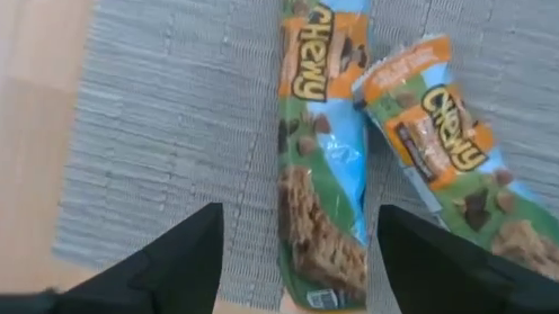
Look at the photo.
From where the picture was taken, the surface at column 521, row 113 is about 0.150 m away.
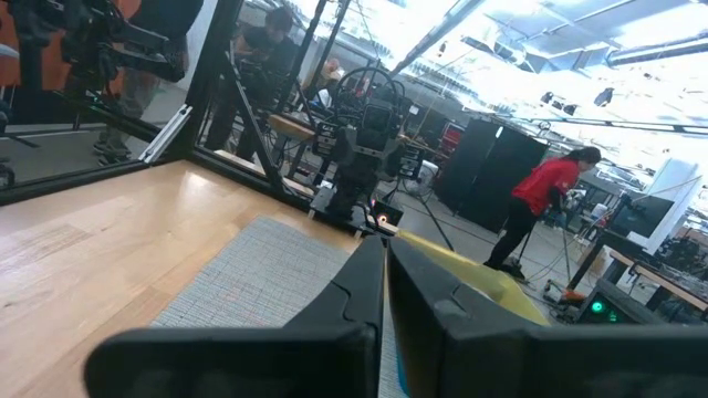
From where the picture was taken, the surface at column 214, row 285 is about 0.408 m away.
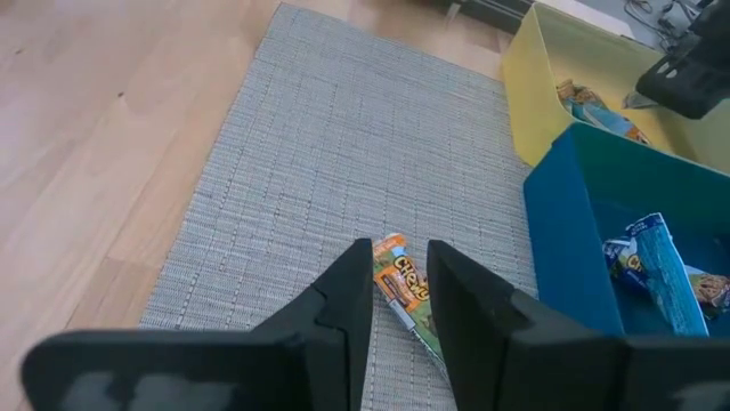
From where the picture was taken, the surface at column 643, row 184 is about 0.335 m away.
